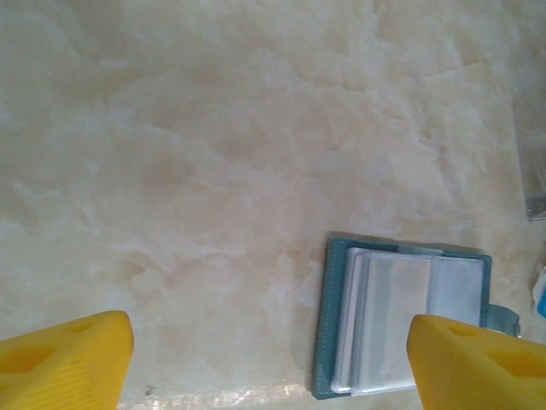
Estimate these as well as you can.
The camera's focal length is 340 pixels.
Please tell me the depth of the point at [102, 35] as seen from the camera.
It's about 6.8 in away.
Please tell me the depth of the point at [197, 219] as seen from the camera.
It's about 7.5 in away.
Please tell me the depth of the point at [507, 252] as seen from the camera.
It's about 11.6 in away.
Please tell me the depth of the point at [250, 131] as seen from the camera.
It's about 8.0 in away.
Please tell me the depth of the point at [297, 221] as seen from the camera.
It's about 8.5 in away.
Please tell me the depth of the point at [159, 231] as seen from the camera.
It's about 7.2 in away.
